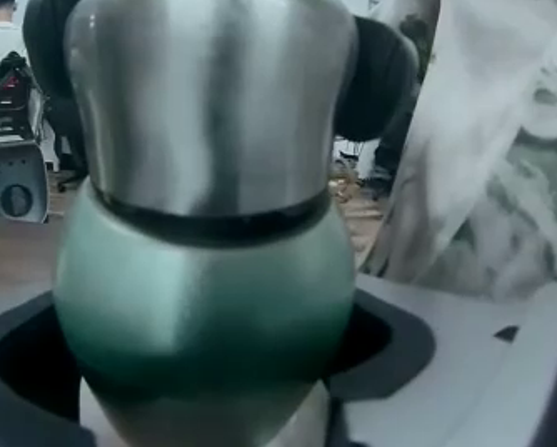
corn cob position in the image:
Not visible
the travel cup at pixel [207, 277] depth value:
6.5 cm
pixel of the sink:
No sink in view
